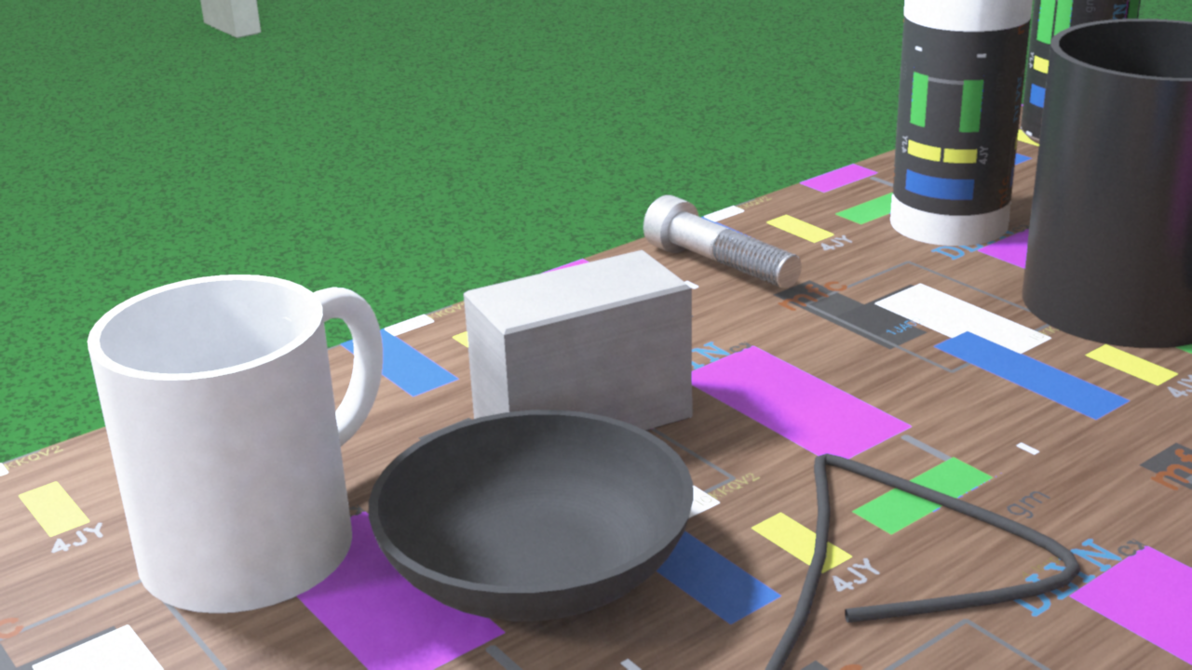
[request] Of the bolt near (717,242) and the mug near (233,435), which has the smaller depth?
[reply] The mug.
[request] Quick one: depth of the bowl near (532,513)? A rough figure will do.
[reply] 480 mm.
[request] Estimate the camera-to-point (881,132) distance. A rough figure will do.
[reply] 2658 mm.
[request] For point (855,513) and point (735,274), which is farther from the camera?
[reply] Point (735,274).
